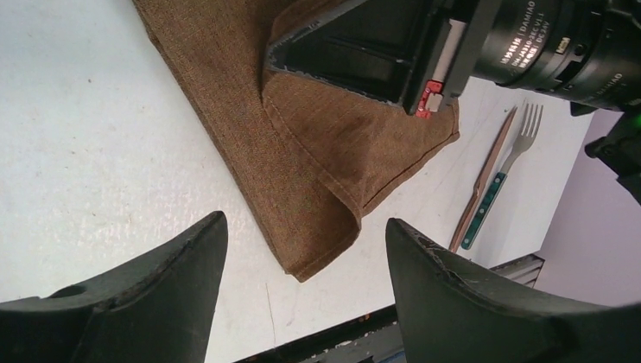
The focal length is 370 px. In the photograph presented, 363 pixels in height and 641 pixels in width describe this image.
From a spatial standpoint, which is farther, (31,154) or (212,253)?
(31,154)

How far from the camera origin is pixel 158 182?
21.7 cm

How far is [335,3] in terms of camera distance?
0.230 m

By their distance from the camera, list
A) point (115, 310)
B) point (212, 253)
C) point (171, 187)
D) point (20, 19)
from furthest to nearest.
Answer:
point (171, 187) > point (20, 19) > point (212, 253) > point (115, 310)

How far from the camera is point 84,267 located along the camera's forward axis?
0.206 m

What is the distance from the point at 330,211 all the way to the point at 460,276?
8.68 inches

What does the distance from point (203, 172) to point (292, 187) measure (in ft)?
0.226

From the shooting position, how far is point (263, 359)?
1.105ft

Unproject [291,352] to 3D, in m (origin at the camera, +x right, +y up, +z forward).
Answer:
(-0.029, -0.167, 0.362)

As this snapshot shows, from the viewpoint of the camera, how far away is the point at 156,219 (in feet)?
0.736

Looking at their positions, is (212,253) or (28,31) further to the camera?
(28,31)

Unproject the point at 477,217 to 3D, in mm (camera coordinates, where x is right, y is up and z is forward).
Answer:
(213, -49, 510)

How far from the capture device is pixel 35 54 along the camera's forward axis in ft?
0.531

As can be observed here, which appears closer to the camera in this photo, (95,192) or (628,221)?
(95,192)

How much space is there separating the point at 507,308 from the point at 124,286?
74mm

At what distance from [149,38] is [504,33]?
0.582ft

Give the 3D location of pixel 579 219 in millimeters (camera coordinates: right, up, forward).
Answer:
(529, -79, 770)

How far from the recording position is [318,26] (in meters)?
0.199

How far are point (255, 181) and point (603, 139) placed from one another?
0.679 ft

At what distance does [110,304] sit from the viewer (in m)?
0.064

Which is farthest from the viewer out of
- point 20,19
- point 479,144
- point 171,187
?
point 479,144

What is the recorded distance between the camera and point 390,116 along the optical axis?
1.069 feet

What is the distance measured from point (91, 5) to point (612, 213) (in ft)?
2.906
